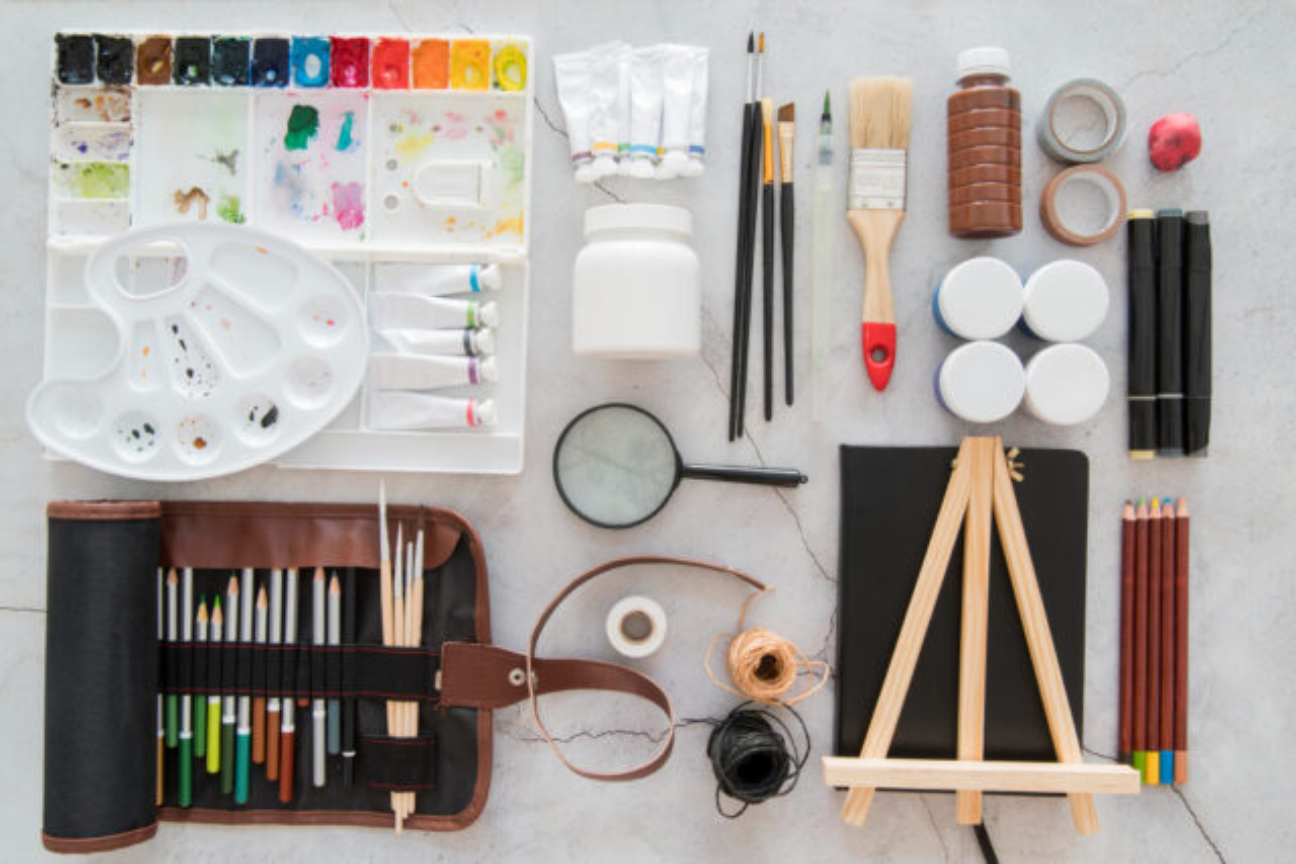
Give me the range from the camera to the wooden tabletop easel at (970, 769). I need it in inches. 26.1 in.
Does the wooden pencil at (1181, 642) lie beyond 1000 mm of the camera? Nope.
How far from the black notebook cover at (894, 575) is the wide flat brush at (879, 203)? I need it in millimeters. 227 mm.
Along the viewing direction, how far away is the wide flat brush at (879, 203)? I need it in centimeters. 68.8 cm.
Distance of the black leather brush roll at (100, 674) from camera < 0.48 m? Nope.
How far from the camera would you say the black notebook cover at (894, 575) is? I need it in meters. 0.691 m.
